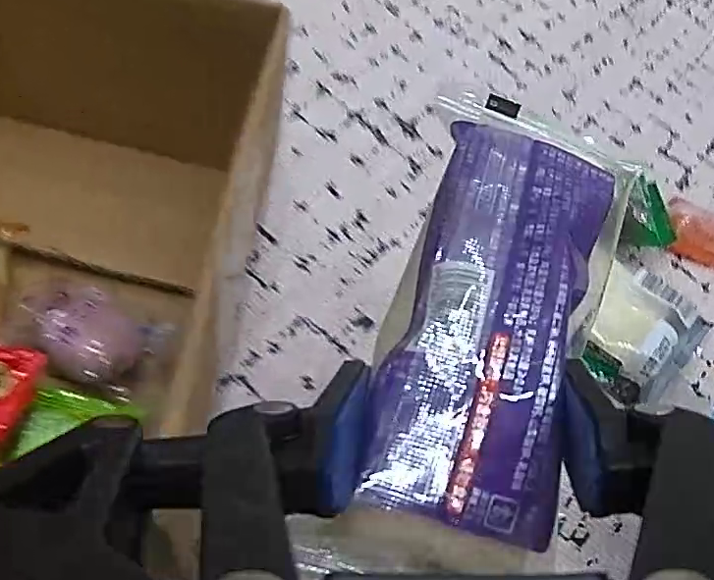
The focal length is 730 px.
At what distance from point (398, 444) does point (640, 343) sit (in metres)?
0.192

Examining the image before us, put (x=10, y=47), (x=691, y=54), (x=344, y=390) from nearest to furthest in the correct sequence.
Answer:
(x=344, y=390), (x=10, y=47), (x=691, y=54)

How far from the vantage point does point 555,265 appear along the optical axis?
14.8 cm

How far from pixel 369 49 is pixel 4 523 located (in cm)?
35.4

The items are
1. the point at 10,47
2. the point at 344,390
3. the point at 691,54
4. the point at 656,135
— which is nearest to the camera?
the point at 344,390

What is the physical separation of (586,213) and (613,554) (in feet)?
0.554

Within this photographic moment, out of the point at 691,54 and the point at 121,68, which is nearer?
the point at 121,68

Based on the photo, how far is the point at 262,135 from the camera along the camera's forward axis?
0.829ft

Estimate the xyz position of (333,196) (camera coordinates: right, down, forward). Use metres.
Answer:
(-0.011, -0.042, 0.332)

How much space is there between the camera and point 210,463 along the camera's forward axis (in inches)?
3.55

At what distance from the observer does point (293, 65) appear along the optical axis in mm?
369

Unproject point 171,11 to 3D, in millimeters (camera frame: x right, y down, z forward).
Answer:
(-73, -103, 257)

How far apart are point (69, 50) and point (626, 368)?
10.48 inches

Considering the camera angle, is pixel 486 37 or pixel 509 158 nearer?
pixel 509 158

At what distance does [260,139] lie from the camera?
0.248m

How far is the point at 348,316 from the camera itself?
299mm

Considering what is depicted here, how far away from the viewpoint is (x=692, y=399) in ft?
0.995

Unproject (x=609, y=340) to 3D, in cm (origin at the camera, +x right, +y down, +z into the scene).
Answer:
(10.3, 2.2, 28.7)

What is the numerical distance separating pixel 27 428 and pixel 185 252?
4.24 inches

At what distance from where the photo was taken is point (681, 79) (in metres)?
0.438

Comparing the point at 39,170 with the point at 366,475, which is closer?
the point at 366,475

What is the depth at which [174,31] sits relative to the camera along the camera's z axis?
0.867 feet
